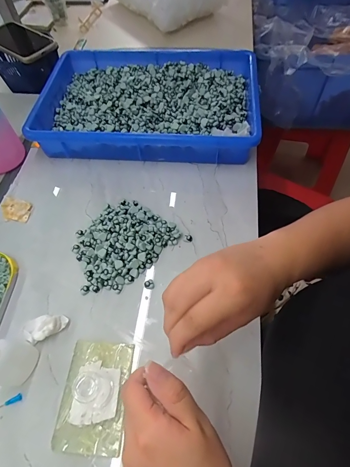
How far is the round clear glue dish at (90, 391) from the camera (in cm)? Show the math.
Endpoints: (72, 389), (113, 389)
Actual size ≈ 4.2 cm
Apparent size = 113 - 72 = 41 px
Focal length ≈ 300 px
Depth = focal length · actual size / apparent size = 300 · 4.2 / 41 = 30.7 cm
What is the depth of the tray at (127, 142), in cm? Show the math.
Endpoints: (26, 118), (261, 126)
Actual size ≈ 41.9 cm
Apparent size = √((261 - 26)² + (126 - 118)²) = 235 px
Depth = focal length · actual size / apparent size = 300 · 41.9 / 235 = 53.5 cm
